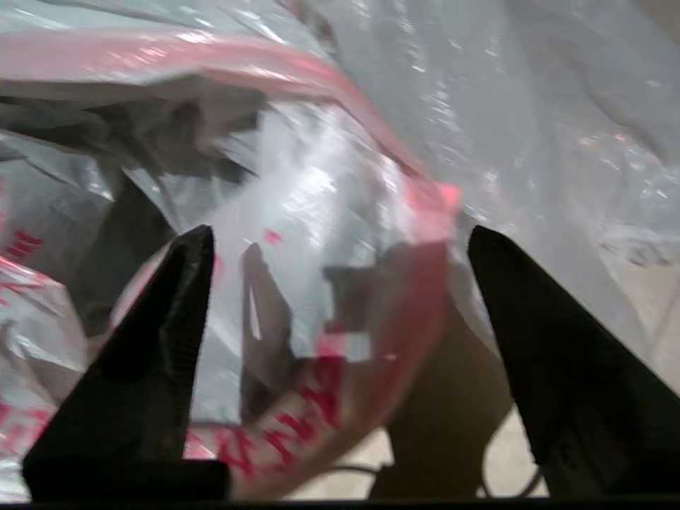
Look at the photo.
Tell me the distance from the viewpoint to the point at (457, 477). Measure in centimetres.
38.7 cm
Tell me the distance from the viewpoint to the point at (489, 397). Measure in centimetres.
39.8 cm
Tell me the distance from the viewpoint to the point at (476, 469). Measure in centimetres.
38.9 cm
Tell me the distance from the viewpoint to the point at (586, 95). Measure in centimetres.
32.6 cm
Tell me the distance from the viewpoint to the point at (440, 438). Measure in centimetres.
39.5 cm
